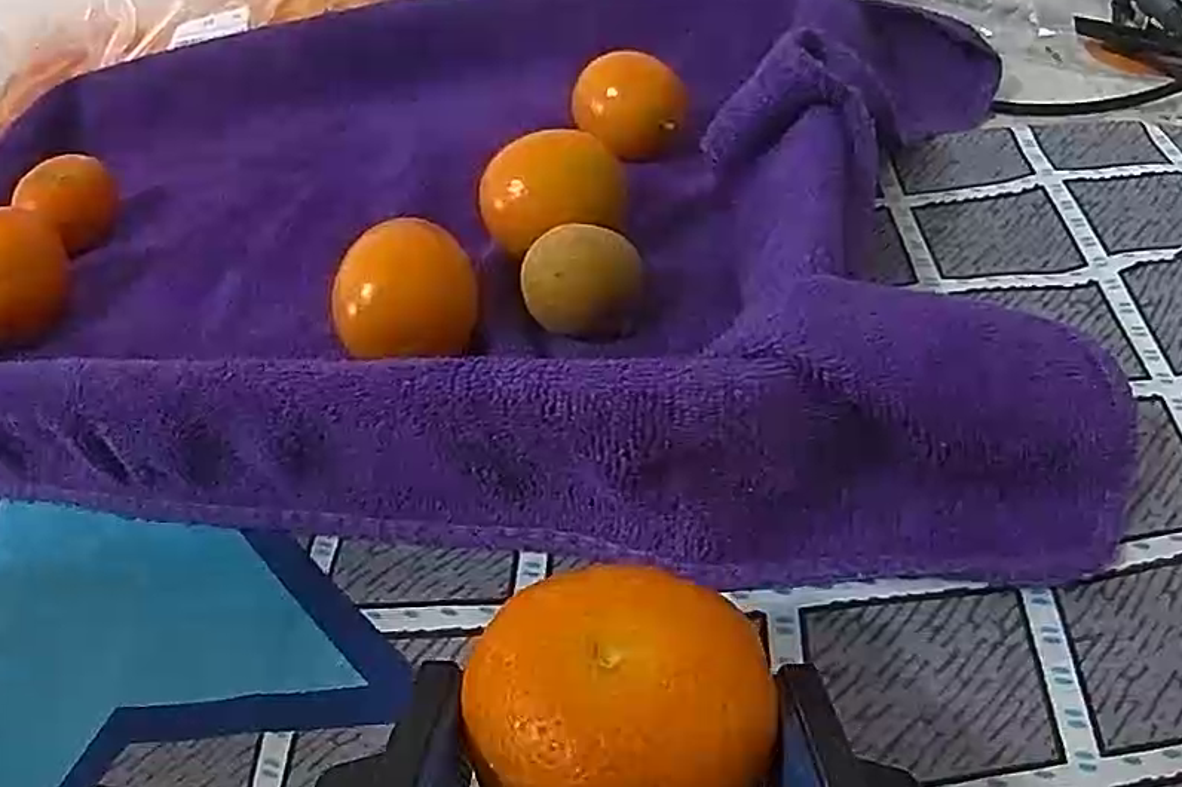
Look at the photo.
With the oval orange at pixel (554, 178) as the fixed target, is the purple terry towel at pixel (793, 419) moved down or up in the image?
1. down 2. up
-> 2
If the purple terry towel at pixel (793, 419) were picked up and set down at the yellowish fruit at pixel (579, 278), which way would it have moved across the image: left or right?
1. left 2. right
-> 1
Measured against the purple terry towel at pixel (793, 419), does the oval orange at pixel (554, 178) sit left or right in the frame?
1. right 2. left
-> 2
